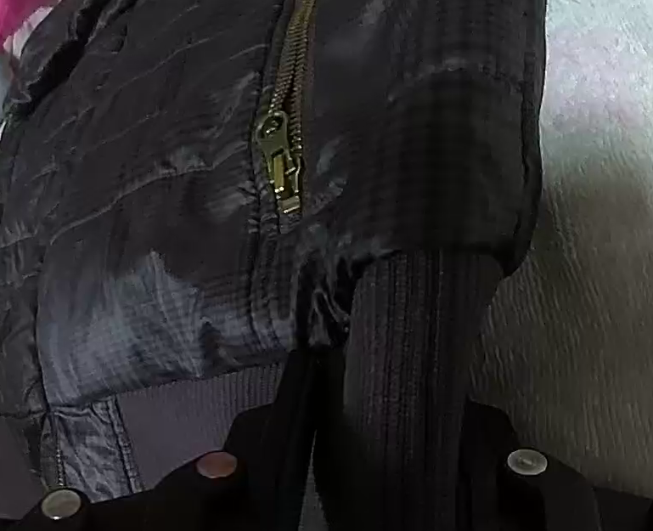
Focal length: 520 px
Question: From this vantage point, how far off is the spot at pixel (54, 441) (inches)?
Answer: 8.1 inches

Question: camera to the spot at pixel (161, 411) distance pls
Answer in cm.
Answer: 16.0 centimetres

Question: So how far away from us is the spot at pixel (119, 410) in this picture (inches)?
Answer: 6.9 inches

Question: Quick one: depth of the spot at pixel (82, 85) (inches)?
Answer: 12.2 inches

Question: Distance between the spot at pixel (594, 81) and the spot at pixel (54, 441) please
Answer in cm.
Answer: 24.8 centimetres

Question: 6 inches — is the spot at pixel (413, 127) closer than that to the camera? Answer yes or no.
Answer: yes

